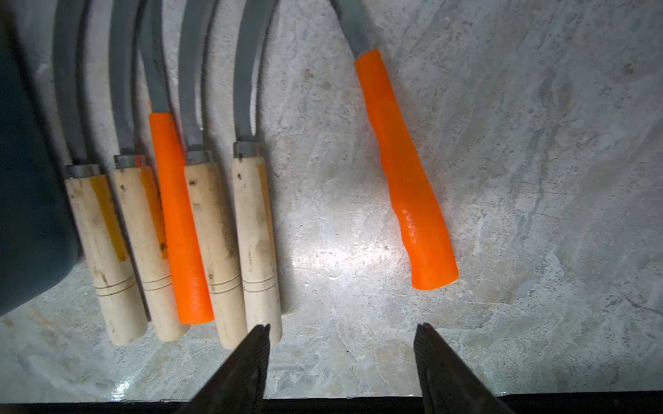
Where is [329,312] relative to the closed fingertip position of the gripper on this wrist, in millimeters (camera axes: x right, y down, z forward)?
(-7, 29, 90)

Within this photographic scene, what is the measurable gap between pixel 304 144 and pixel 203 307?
13.3 cm

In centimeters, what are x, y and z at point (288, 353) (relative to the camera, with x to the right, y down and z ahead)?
(-4.2, 11.9, 20.0)

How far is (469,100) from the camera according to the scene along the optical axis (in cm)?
14.2

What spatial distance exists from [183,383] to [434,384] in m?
0.25

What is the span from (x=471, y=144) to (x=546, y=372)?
0.577 feet

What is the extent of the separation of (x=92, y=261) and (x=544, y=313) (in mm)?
327

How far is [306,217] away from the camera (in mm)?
168

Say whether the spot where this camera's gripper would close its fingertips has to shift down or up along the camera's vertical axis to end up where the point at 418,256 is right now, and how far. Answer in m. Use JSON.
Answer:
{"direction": "up", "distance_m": 0.020}

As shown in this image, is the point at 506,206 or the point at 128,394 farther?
the point at 128,394

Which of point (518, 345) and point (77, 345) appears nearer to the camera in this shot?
point (518, 345)

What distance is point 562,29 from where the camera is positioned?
5.12 inches

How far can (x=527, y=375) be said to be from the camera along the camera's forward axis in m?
0.18

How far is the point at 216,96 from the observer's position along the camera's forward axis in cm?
15.3

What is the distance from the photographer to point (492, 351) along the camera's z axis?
0.586 ft

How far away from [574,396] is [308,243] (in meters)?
0.23

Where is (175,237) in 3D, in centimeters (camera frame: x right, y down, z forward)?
(-11.3, 2.1, 16.2)

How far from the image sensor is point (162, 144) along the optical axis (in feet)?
0.51

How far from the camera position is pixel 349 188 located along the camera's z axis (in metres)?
0.16

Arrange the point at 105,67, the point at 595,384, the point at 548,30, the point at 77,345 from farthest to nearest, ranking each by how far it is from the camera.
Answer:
the point at 77,345
the point at 595,384
the point at 105,67
the point at 548,30

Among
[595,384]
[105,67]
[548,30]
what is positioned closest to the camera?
[548,30]

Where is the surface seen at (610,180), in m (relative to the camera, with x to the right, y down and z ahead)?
(0.169, -0.014, 0.144)

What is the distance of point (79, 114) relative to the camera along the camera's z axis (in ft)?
0.53

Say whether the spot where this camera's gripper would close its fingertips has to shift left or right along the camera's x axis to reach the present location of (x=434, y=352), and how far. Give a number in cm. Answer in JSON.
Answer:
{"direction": "right", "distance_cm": 3.1}

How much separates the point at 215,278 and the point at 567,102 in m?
0.24

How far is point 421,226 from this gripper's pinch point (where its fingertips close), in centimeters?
8.0
